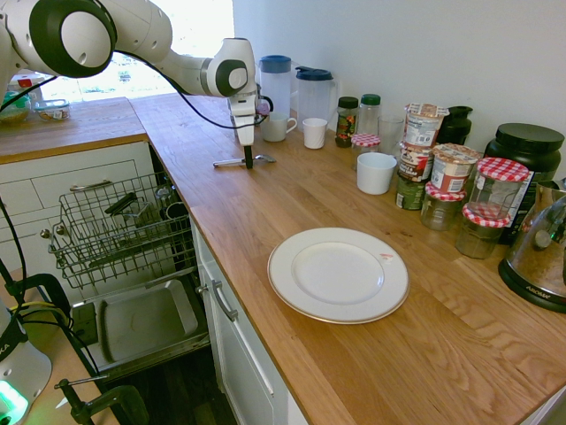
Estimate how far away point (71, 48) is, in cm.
44.2
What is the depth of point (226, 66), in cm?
78.9
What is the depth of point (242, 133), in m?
0.895
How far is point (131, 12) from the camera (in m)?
0.547
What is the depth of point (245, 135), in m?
0.898
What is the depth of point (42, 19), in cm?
42.2
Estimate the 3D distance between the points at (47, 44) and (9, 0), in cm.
9.8
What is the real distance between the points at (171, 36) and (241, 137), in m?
0.315
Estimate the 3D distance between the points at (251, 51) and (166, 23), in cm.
29.3
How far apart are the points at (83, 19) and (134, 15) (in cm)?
13.2
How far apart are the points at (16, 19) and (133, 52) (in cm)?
18.4
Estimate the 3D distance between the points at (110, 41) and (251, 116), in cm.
43.9
